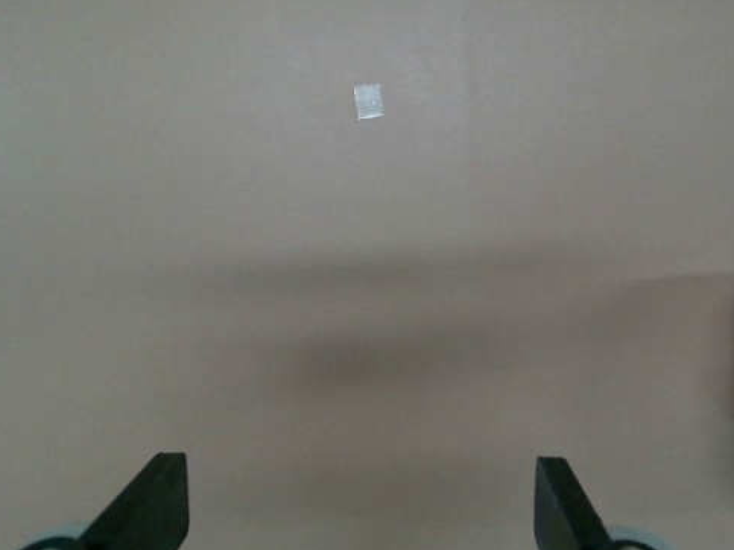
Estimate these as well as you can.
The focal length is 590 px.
Depth of the surface at (484, 163) from the viewer?
541 mm.
Say the depth of the surface at (570, 391).
591 mm.
How far apart are the surface at (704, 251) and the surface at (570, 391) in real space, point to point?
190 mm.
For this image, is the surface at (61, 401) less than 800 mm away from the camera?
Yes.
How far is the surface at (195, 137) from where the picture was taken?
548 mm.
